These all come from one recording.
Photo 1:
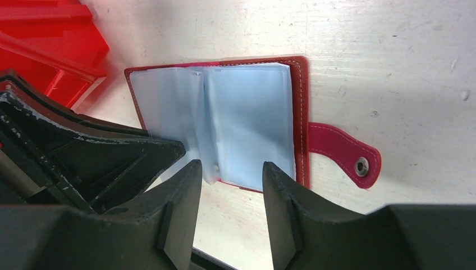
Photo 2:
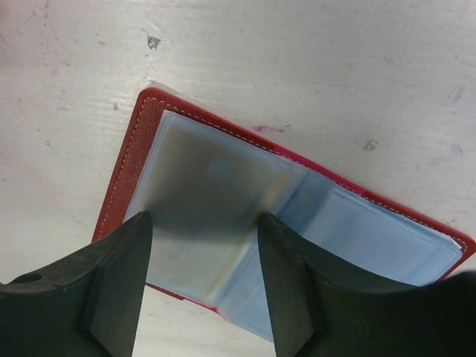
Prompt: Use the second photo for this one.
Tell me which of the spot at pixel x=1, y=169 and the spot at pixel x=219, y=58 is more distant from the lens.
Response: The spot at pixel x=1, y=169.

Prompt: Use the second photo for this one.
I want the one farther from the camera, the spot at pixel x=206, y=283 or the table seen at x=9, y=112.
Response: The spot at pixel x=206, y=283 sits farther back.

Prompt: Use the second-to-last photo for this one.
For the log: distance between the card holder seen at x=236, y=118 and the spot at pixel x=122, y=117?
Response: It's about 0.144 metres.

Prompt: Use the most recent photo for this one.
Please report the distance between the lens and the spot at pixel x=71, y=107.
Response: The depth is 0.133 metres.

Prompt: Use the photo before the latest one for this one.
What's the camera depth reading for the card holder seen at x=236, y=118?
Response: About 0.176 metres from the camera.

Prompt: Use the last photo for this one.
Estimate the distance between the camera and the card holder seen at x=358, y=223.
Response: Estimated at 0.147 metres.

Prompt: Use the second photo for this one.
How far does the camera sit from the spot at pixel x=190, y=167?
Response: I'd say 0.141 metres.

